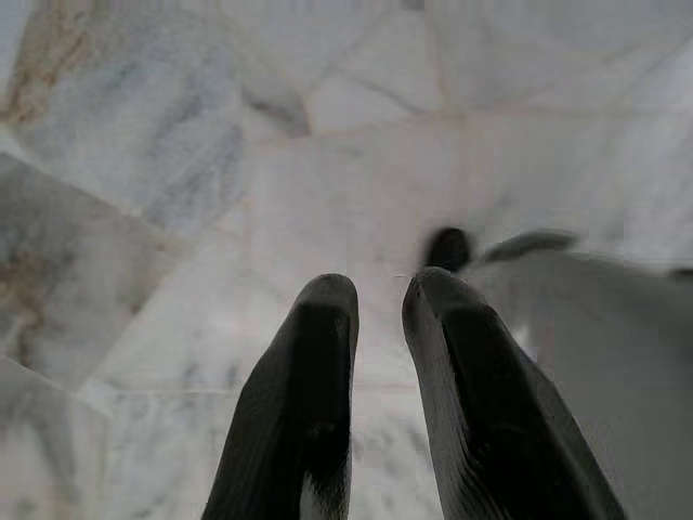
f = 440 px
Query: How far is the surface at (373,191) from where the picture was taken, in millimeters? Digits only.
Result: 661
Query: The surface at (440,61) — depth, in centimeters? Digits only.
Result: 63.2
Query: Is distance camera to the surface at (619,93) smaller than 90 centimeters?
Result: Yes
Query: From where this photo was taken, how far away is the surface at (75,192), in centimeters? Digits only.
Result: 72.8
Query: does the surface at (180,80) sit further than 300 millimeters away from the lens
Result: Yes
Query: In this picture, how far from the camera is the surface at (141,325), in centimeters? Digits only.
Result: 73.6
